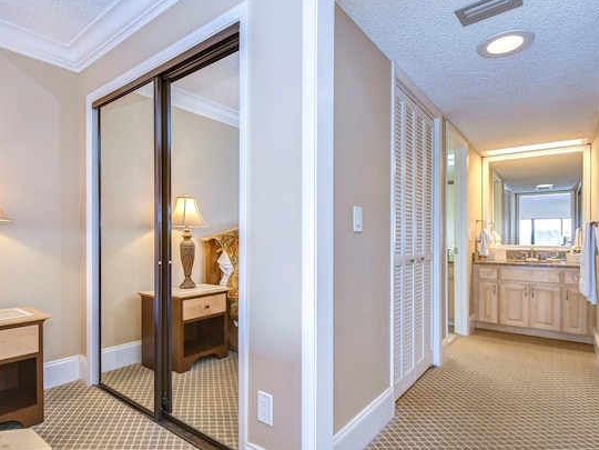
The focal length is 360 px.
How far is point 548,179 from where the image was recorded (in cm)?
418

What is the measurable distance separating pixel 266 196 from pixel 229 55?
0.81 m

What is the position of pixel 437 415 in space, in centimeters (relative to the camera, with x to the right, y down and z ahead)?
(83, 114, 217)

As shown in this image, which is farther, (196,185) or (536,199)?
(536,199)

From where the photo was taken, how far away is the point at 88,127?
2568mm

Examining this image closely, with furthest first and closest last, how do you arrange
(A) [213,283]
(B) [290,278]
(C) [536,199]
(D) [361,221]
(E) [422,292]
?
(C) [536,199]
(E) [422,292]
(A) [213,283]
(D) [361,221]
(B) [290,278]

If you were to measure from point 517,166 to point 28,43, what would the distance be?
484 centimetres

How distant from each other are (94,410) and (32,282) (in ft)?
3.14

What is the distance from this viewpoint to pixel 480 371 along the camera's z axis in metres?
2.89

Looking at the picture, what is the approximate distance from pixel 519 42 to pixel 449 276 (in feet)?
10.1

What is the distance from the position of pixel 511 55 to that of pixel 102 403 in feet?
10.7

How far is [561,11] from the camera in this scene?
172 cm

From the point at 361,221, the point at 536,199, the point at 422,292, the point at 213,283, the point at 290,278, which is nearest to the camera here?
the point at 290,278

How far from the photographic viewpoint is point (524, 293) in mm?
3956

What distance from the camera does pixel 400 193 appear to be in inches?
92.6

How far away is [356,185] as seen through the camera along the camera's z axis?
70.5 inches

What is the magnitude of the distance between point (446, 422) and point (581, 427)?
756 mm

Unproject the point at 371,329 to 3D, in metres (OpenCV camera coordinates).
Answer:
(0.38, 0.56, 1.94)

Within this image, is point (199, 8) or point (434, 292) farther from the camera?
point (434, 292)

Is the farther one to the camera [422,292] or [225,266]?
[422,292]

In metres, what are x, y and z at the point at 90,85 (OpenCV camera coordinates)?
(-1.50, -1.00, 2.60)

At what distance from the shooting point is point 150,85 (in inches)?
86.4

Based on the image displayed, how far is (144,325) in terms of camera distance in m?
2.35
